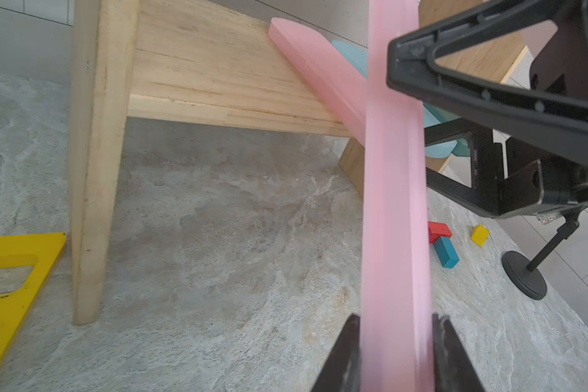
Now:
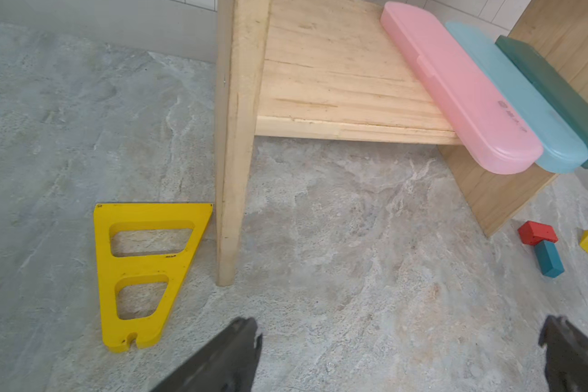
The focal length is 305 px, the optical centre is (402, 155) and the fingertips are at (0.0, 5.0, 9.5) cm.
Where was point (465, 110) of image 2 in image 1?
[347, 100]
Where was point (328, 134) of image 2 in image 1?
[213, 119]
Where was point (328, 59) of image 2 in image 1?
[212, 57]
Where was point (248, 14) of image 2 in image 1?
out of view
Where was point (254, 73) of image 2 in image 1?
[126, 46]
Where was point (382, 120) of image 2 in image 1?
[270, 108]
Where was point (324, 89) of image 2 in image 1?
[208, 79]
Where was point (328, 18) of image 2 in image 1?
[211, 25]
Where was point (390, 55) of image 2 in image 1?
[278, 61]
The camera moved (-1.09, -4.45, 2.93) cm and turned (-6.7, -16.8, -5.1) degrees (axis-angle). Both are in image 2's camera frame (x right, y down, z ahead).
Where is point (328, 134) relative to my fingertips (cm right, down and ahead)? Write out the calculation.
Match in image 1: (213, 119)
Lens distortion: small
Corrected for the turn = (213, 119) rotated by (6.7, 16.8, 5.1) degrees = (323, 77)
Parallax in y = 77 - 134 = -57 px
Pixels from centre = 77 - 155 = -78 px
Depth = (focal length × move down - pixels from centre × move ahead) / parallax = (305 × (-4.45) - (-78) × 2.93) / (-57) = (-1357.25 - (-228.54)) / (-57) = -1128.71 / (-57) = 19.8 cm
Right of the camera = (x - centre x) × depth / focal length = (328 - 402) × 19.8 / 305 = -4.8 cm
Down from the camera = (y - centre y) × depth / focal length = (134 - 155) × 19.8 / 305 = -1.4 cm
Offset = (right, down, depth) - fingertips = (-4.8, -1.4, 19.8) - (0.0, 5.0, 9.5) = (-4.8, -6.4, 10.3) cm
If I closed now, would that point be between the fingertips? no
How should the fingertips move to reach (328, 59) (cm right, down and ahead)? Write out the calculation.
Match in image 1: (212, 57)
Lens distortion: small
Corrected for the turn = (212, 57) rotated by (6.7, 16.8, 5.1) degrees = (324, 19)
Parallax in y = 19 - 59 = -40 px
Pixels from centre = 19 - 155 = -136 px
Depth = (focal length × move down - pixels from centre × move ahead) / parallax = (305 × (-4.45) - (-136) × 2.93) / (-40) = (-1357.25 - (-398.48)) / (-40) = -958.77 / (-40) = 24.0 cm
Right of the camera ≈ -5.8 cm
Down from the camera ≈ -7.2 cm
Offset = (right, down, depth) - fingertips = (-5.8, -7.2, 24.0) - (0.0, 5.0, 9.5) = (-5.8, -12.2, 14.5) cm
If I closed now, would that point be between the fingertips? no
